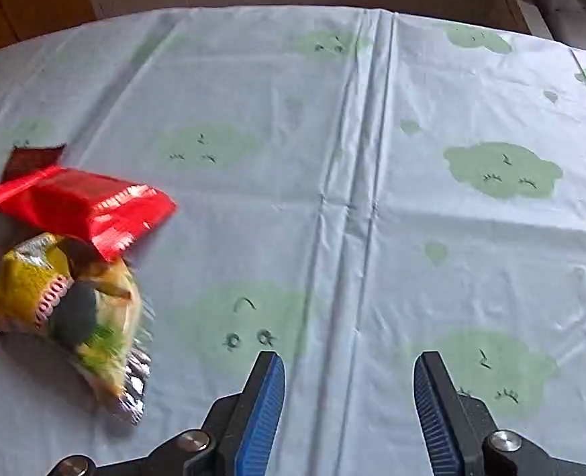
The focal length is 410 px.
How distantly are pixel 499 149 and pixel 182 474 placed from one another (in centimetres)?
23.2

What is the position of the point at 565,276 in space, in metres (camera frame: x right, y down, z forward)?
(0.135, 0.018, 0.173)

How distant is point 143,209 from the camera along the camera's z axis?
0.204m

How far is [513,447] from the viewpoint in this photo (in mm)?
68

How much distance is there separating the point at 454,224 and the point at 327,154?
82 mm

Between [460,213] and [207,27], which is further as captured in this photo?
[207,27]

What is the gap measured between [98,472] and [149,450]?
99 mm

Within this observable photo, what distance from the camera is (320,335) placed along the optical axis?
17.6 centimetres

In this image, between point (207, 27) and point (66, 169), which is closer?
point (66, 169)

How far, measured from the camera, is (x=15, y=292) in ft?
0.554

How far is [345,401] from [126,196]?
0.479 feet

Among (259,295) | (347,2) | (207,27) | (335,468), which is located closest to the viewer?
(335,468)

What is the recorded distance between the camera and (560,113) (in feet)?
0.762

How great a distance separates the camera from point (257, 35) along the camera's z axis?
1.026 feet

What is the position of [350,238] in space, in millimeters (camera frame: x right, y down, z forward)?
(28, 0, 200)

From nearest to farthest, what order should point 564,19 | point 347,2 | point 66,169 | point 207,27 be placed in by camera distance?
point 66,169, point 207,27, point 564,19, point 347,2

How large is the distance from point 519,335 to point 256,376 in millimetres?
126

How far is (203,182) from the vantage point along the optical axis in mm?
231

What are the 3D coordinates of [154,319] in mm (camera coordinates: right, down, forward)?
(-67, 39, 189)

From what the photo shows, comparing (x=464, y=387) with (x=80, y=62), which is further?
(x=80, y=62)

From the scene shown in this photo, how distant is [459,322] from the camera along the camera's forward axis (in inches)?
6.69

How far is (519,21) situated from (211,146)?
0.799 metres

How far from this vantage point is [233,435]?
0.079 metres
